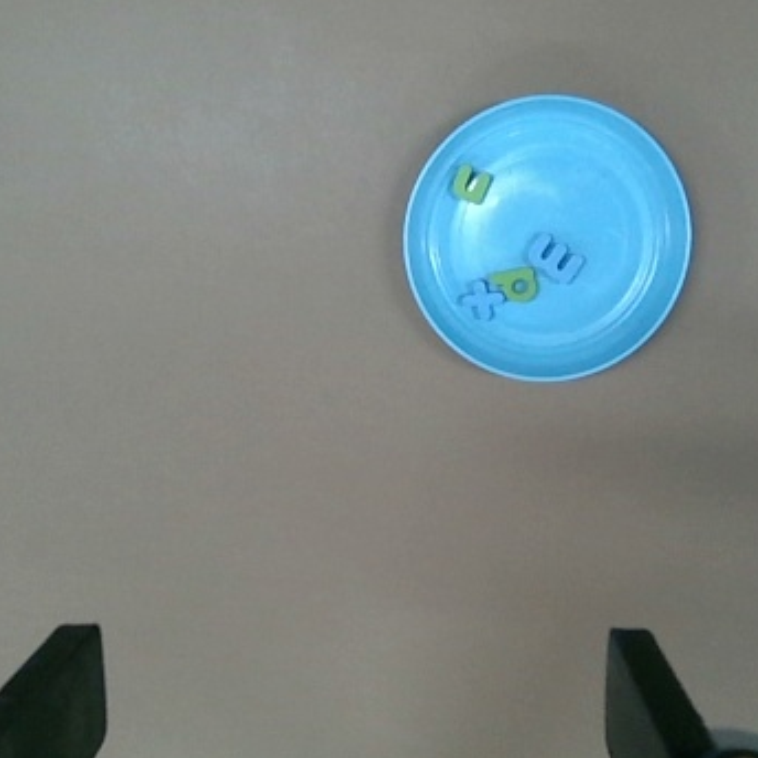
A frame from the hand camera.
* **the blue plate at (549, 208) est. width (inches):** 7.9
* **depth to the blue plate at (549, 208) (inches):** 24.2
